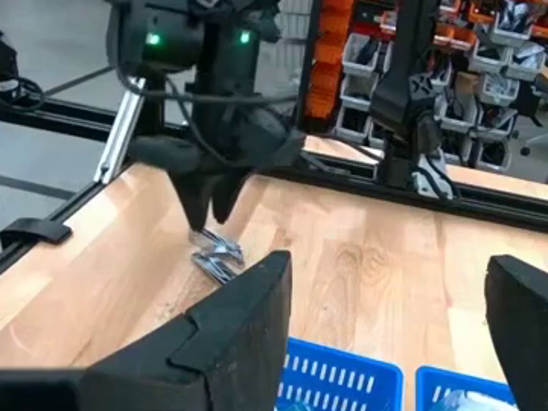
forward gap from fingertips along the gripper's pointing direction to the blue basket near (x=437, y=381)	18.1 cm
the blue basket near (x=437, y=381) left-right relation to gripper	right
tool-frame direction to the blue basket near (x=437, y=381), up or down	down
